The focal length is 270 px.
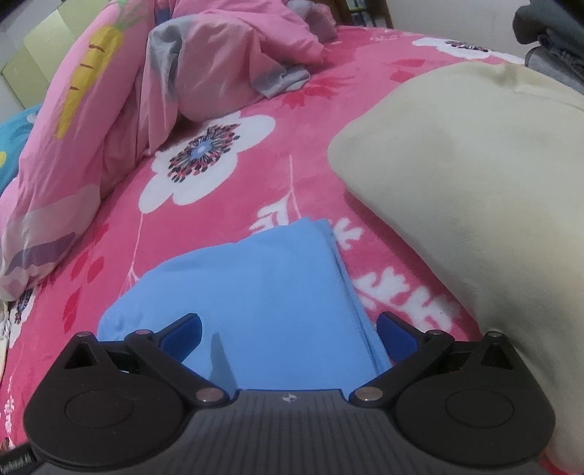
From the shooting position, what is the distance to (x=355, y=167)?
159 mm

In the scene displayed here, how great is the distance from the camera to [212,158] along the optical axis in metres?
0.35

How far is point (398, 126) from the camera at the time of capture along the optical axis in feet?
0.43

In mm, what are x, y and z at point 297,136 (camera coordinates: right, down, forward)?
(9, -135, 303)

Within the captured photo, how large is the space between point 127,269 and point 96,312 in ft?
0.22

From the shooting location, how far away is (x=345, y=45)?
0.51m

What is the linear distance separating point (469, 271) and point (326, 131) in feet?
0.81

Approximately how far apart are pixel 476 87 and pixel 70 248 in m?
0.60

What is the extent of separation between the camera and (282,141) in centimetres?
30.7

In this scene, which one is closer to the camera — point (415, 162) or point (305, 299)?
point (415, 162)

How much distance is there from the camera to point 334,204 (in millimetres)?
205

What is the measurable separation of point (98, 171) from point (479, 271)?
546mm

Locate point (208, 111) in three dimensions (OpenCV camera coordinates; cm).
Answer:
(-14.2, -24.3, 42.1)

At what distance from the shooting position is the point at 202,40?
31.6 centimetres

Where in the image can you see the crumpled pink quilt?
(226, 59)

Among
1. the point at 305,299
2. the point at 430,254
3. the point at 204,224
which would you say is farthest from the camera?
the point at 204,224

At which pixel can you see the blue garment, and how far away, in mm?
(263, 292), 158 mm

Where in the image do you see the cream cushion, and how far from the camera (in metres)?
(475, 183), 0.085 metres

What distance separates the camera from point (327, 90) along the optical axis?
0.36 meters

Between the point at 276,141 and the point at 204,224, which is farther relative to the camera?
the point at 276,141
